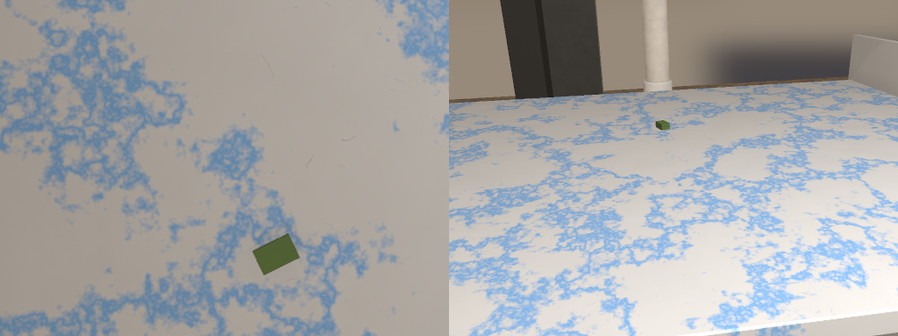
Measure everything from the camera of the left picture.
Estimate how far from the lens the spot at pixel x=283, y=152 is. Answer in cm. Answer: Its depth is about 45.0 cm.
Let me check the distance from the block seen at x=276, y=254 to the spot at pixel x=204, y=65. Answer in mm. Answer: Straight line: 154 mm.
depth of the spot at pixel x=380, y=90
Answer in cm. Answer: Estimated at 44.7 cm.
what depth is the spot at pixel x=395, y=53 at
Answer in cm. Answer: The spot at pixel x=395, y=53 sits about 44.8 cm away.
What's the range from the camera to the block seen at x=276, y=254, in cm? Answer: I'd say 43.2 cm.
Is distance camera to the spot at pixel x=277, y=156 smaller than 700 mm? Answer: Yes.
